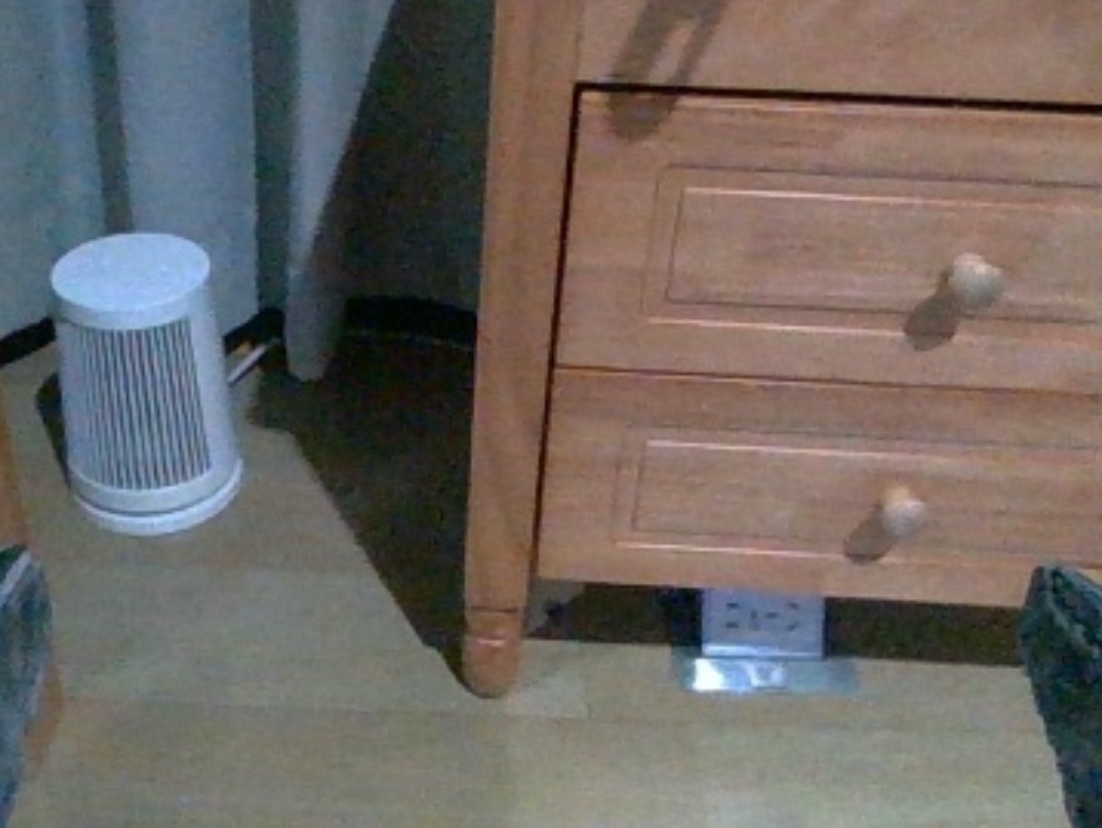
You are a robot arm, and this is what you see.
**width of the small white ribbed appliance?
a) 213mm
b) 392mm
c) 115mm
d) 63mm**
c)

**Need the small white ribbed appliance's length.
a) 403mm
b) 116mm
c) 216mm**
c)

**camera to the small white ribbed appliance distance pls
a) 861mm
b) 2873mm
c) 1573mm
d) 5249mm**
a)

